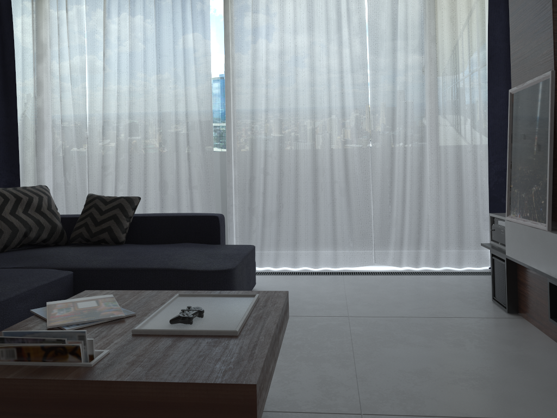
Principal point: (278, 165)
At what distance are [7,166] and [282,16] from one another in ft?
8.81

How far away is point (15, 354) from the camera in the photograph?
116 cm

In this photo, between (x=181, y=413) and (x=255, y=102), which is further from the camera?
(x=255, y=102)

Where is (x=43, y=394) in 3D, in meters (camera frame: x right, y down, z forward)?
(-0.52, 0.50, 1.06)

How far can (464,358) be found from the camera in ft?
6.53

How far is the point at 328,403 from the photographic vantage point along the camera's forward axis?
64.0 inches

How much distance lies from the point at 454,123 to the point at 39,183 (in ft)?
11.5

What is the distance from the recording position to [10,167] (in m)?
4.16

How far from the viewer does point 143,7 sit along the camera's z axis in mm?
4100

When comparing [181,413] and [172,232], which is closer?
[181,413]

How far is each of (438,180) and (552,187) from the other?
5.32 ft

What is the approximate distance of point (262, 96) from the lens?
3.98 metres

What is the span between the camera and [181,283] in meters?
2.52

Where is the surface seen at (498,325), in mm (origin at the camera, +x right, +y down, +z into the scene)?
(1100, 795, 2403)

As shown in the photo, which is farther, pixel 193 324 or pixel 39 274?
pixel 39 274

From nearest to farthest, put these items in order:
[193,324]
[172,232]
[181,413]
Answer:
[181,413]
[193,324]
[172,232]

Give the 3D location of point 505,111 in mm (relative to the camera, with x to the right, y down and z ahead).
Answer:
(1762, -425, 3728)

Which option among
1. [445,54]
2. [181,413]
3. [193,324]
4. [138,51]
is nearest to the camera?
[181,413]

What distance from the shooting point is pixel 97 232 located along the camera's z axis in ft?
10.6

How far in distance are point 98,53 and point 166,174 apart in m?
1.22

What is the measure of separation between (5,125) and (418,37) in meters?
3.56

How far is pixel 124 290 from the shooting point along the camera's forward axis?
1.86 m

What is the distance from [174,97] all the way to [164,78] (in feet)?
0.61
